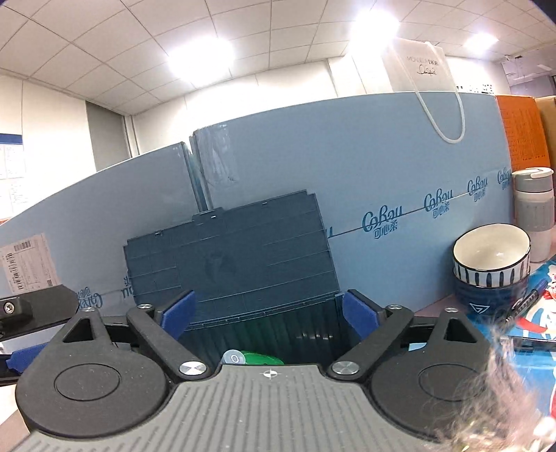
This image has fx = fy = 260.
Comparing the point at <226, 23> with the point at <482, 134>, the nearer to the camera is the point at <482, 134>.
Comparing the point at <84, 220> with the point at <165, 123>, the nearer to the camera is the point at <84, 220>.
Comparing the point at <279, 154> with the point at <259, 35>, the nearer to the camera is the point at <279, 154>.
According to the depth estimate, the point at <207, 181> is 23.8 centimetres from the camera.
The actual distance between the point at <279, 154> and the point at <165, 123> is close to 410.6 centimetres.
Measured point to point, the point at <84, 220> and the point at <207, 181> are 16.2 centimetres apart.
